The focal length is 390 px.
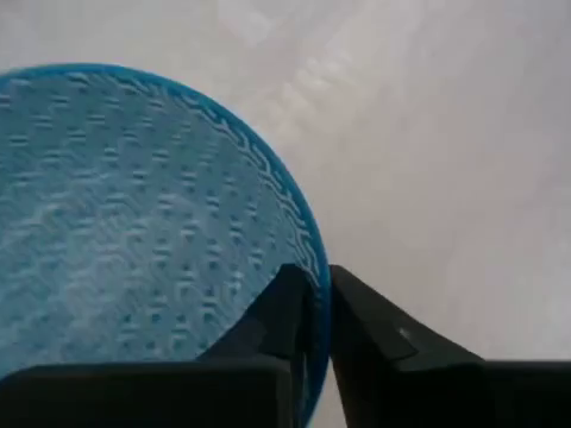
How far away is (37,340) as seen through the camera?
0.121 m

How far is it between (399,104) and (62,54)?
136mm

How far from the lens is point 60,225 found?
4.96 inches

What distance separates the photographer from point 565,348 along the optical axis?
0.589 ft

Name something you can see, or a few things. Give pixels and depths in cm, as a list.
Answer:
- light blue bowl (75, 226): 12.7 cm

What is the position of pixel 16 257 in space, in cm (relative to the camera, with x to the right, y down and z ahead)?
(-8.7, 1.4, 12.2)

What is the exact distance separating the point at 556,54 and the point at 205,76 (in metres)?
0.172

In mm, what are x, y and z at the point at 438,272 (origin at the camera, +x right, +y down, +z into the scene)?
(66, 26, 168)

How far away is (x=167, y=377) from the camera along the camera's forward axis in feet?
0.114

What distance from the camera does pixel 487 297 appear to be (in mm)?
172

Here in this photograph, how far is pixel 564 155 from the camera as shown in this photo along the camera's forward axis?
0.188 m

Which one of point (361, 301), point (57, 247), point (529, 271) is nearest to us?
point (361, 301)

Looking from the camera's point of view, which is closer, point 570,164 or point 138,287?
point 138,287

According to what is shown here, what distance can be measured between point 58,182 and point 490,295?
179 mm

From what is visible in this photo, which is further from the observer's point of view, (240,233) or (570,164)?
(570,164)

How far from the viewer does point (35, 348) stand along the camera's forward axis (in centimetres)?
12.0

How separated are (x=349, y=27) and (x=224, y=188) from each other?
96 mm

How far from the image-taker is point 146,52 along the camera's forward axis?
0.485 feet
